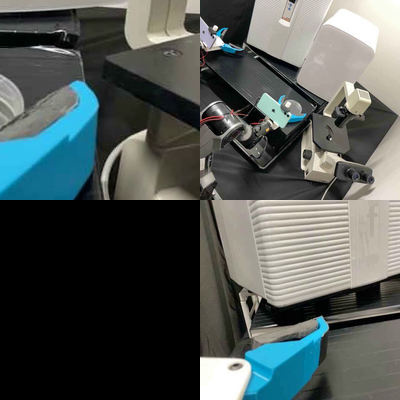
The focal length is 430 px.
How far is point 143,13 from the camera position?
0.315 metres

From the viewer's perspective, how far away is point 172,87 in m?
0.216

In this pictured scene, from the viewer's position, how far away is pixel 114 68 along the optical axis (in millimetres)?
241

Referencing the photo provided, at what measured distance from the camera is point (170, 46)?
277 mm

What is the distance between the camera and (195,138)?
30.1cm

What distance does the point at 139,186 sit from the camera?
311 millimetres

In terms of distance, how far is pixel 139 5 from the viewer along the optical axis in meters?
0.315

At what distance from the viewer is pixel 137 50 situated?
0.266 meters

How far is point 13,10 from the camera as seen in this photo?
0.423m

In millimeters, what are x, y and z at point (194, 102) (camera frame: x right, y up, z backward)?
(42, -1, -202)
